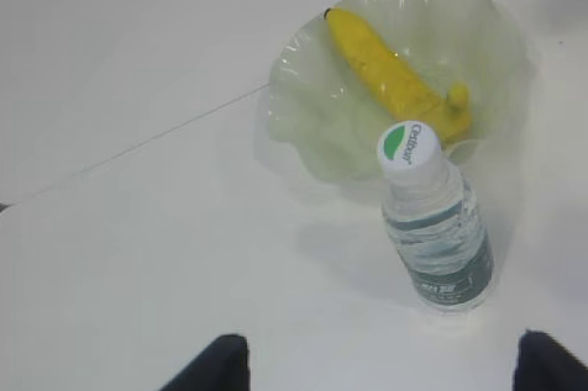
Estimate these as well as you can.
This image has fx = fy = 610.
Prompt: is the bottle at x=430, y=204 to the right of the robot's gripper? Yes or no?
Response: yes

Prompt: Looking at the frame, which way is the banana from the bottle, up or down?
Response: up

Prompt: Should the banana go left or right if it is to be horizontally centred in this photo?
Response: left

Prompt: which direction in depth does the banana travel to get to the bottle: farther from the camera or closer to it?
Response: closer

